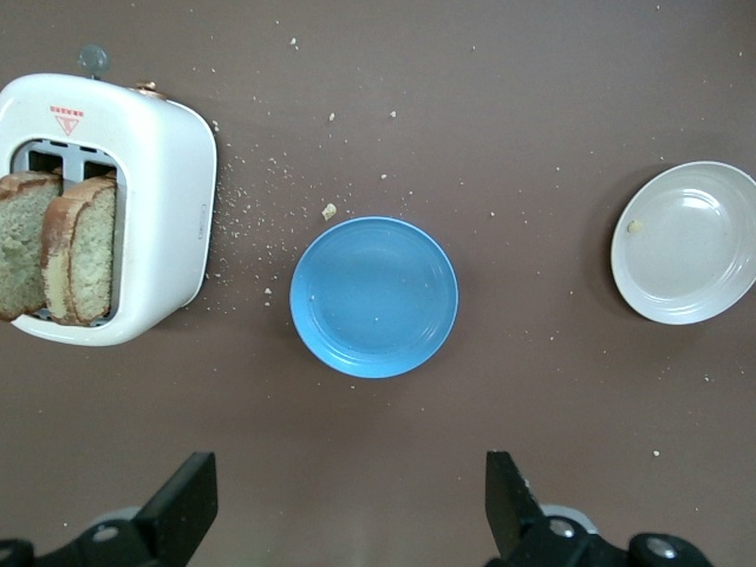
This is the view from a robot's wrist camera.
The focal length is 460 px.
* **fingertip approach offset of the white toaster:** 20.4 cm.
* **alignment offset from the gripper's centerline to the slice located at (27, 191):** Left: 25.4 cm and up: 11.9 cm.
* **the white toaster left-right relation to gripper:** Left.
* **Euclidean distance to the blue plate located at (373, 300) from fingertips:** 40.4 cm.
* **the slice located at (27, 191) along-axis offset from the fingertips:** 18.5 cm.
